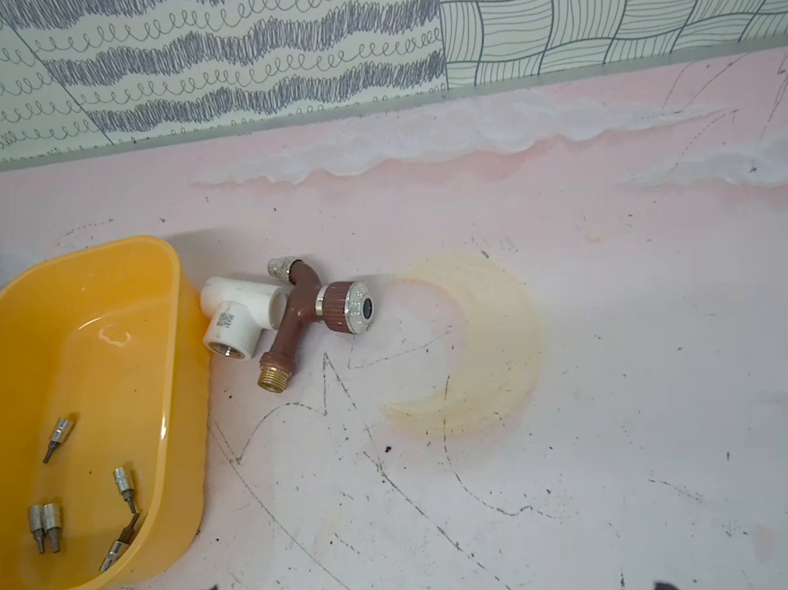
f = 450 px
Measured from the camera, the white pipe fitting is 14.0 inches away.
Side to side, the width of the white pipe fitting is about 2.3 inches.
